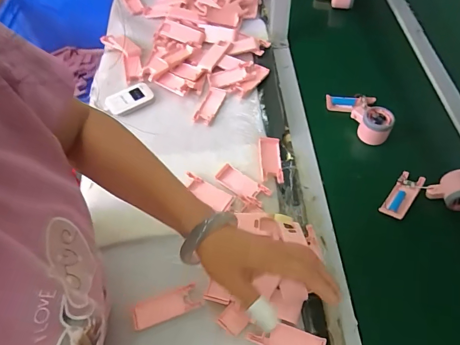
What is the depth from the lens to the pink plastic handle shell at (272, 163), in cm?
65.5
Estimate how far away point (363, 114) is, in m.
0.694
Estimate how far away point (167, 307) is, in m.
0.519
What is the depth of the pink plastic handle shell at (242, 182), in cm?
62.6
